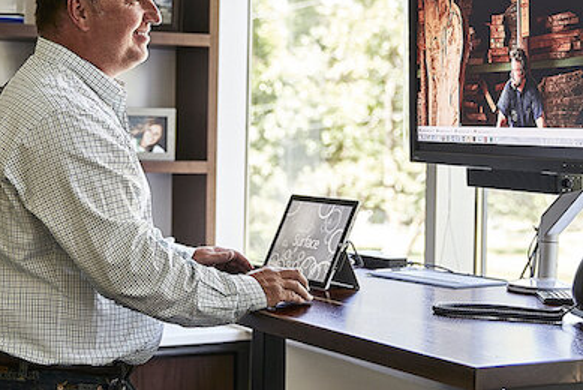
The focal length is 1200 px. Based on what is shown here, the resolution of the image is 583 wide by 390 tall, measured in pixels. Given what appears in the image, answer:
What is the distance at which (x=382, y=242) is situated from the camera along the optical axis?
11.8 feet

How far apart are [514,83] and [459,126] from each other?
234 mm

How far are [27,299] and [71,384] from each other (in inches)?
6.9

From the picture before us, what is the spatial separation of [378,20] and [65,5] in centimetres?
150

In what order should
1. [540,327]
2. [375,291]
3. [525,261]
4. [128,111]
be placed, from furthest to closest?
[128,111] > [525,261] > [375,291] > [540,327]

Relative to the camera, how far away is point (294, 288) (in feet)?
7.28

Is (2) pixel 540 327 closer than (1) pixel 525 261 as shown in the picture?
Yes

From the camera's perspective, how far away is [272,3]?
13.7 ft

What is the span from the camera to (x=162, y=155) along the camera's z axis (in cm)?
404

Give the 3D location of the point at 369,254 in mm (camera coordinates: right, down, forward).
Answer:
(193, 146, 2963)

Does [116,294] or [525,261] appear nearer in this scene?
[116,294]

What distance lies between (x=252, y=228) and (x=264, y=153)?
28 cm

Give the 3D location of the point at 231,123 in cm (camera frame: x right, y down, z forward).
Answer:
(-21, -25, 427)

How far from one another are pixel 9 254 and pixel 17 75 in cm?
34

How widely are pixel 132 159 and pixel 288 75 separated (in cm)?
198

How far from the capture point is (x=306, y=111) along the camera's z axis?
13.0 ft

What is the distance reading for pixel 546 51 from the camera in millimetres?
2294

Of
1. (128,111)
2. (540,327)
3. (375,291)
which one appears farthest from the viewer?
(128,111)

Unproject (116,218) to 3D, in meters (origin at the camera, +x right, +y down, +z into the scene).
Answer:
(-0.30, 0.04, 2.05)

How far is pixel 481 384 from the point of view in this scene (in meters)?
1.66

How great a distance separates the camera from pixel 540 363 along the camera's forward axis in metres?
1.71

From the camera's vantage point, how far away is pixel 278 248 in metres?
2.58

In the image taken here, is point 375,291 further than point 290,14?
No
